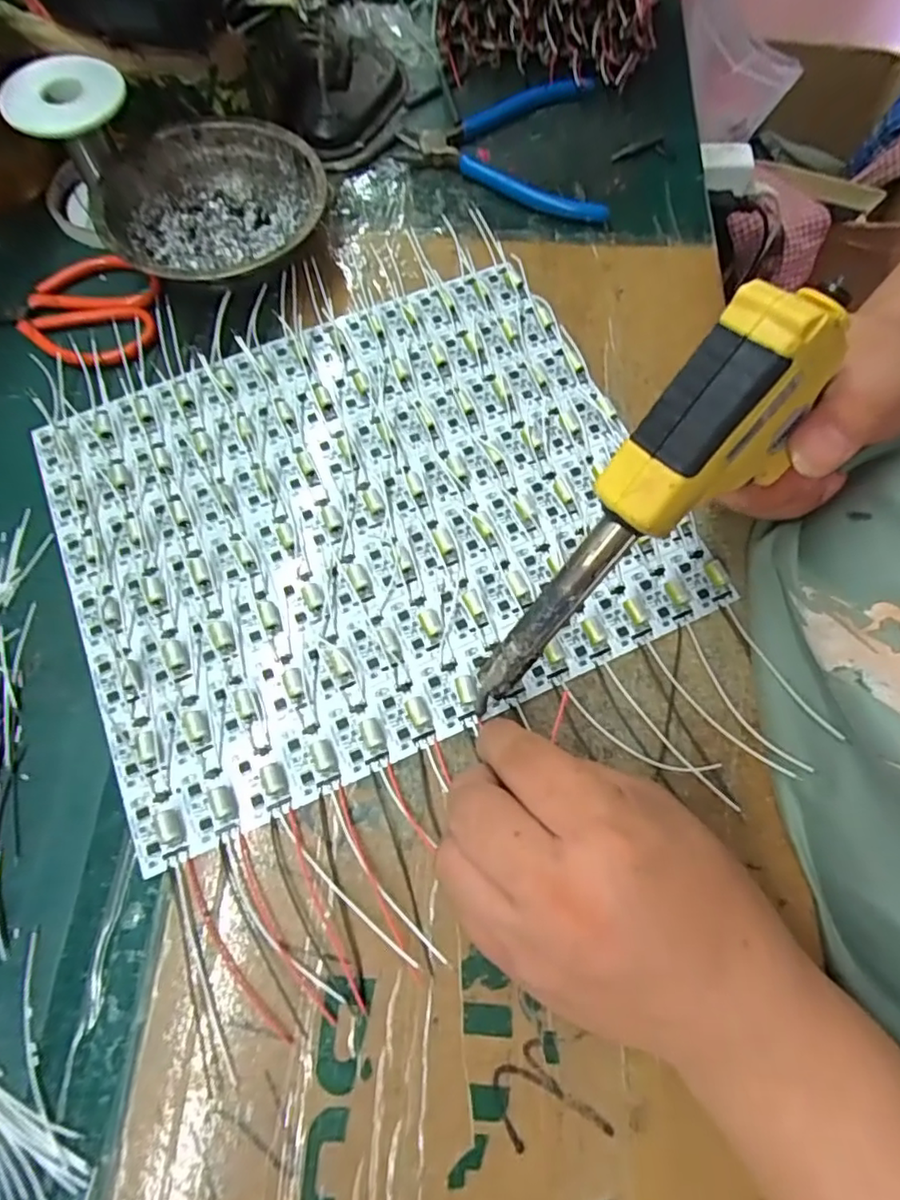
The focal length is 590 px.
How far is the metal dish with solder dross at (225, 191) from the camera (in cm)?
35.3
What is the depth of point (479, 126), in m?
0.392
